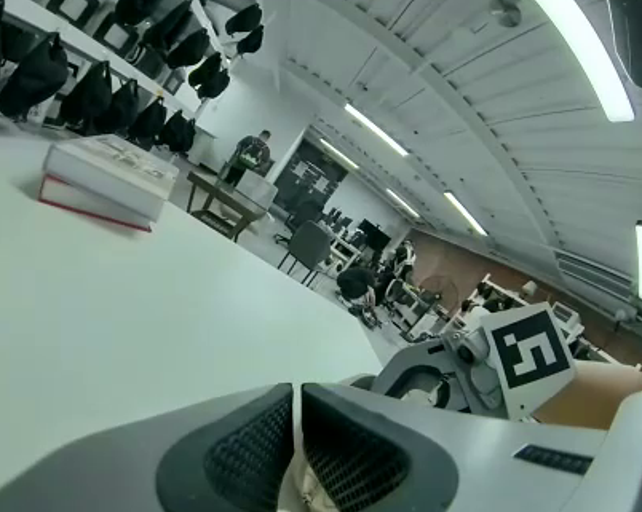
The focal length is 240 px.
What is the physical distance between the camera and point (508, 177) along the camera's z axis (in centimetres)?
248.4

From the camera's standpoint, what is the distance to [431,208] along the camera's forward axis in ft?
15.483

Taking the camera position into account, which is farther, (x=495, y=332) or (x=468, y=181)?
(x=468, y=181)

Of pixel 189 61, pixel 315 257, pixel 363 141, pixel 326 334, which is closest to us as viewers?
pixel 326 334

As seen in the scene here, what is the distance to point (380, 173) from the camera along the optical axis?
4.479 meters

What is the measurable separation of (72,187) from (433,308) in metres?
5.096

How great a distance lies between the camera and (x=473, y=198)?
403.2cm

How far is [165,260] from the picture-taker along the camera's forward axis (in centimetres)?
28.9

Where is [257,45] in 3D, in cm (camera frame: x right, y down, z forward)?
(-39.6, -147.9, 134.0)

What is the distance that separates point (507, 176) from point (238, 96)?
4718mm

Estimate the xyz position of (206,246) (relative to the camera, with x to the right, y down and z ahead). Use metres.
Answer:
(-0.213, -0.019, 0.420)

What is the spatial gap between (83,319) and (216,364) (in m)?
0.126

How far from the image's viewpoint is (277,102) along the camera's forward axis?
427.7cm

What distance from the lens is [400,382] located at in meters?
0.218

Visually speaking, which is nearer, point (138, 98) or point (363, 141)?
point (138, 98)

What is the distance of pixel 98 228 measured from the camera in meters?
0.232

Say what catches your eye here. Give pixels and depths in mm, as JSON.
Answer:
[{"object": "book", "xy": [107, 182], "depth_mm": 239}]

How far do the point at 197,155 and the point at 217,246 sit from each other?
4874 mm
